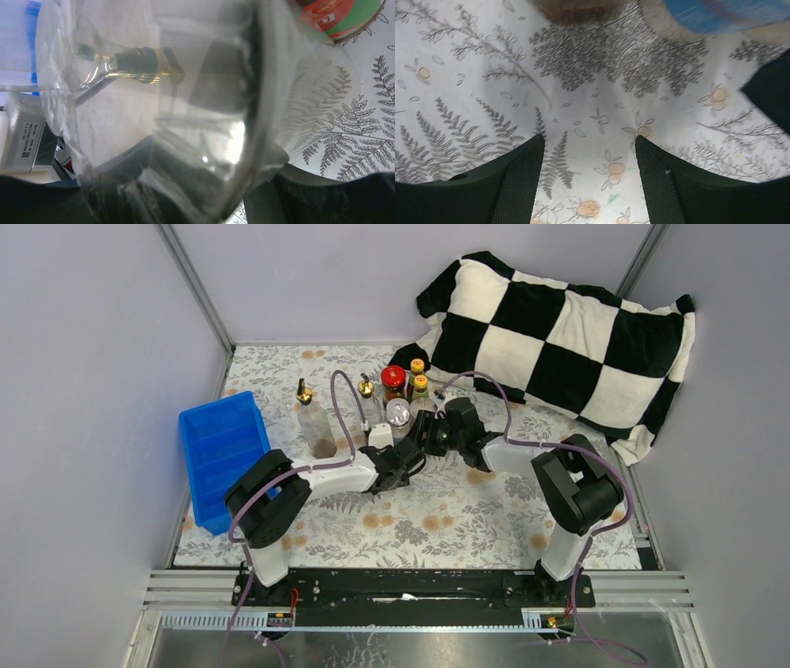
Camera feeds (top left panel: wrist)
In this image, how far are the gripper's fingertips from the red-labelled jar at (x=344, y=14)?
approx. 12.6 cm
